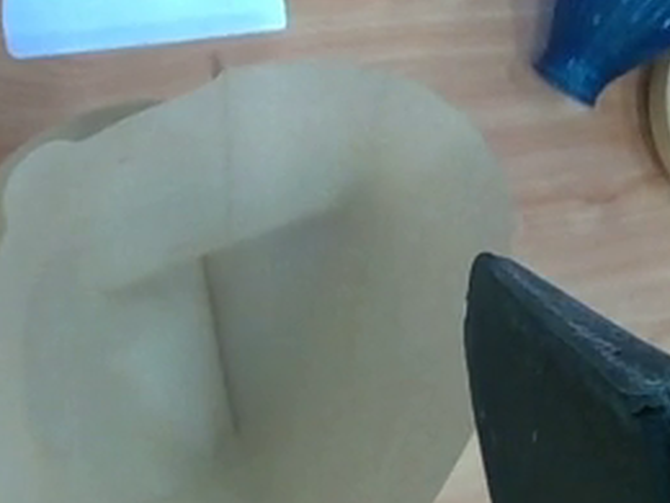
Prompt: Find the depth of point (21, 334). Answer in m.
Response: around 0.215 metres

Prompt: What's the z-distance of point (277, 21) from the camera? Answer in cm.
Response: around 44.8 centimetres

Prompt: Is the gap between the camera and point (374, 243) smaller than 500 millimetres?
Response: yes

